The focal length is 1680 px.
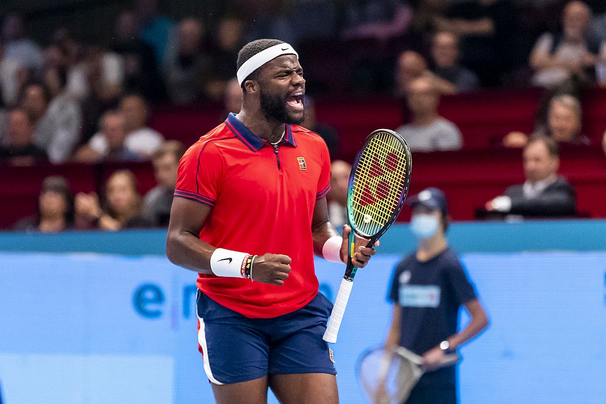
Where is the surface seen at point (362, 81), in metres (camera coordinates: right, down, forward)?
(0.56, -1.15, 16.02)

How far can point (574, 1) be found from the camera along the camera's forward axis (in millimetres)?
13258

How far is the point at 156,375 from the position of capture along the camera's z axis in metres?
9.55

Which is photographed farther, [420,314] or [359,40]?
[359,40]

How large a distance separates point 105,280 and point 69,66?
30.0 ft

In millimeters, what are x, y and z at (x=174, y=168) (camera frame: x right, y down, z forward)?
(-897, -236, 11719)

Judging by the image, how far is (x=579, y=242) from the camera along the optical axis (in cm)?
849

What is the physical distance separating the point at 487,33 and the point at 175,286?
6047 mm

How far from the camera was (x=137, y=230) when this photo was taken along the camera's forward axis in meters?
10.2

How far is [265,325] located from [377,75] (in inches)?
394

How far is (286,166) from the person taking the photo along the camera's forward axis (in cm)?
606

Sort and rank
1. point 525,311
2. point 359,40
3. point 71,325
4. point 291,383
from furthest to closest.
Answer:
1. point 359,40
2. point 71,325
3. point 525,311
4. point 291,383

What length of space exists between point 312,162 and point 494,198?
5.02 meters

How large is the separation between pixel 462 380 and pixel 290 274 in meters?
2.67

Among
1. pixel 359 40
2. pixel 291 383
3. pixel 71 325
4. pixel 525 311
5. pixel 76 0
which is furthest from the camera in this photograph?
pixel 76 0

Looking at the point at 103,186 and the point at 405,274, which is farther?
the point at 103,186

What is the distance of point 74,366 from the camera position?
32.4 ft

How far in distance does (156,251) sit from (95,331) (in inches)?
24.4

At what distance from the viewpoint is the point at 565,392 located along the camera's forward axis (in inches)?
321

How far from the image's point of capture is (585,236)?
8.45m

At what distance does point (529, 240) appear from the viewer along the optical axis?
866 centimetres

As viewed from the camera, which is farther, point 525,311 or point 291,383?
point 525,311

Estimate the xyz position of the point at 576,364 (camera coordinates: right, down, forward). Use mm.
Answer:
(1327, 788, 8164)
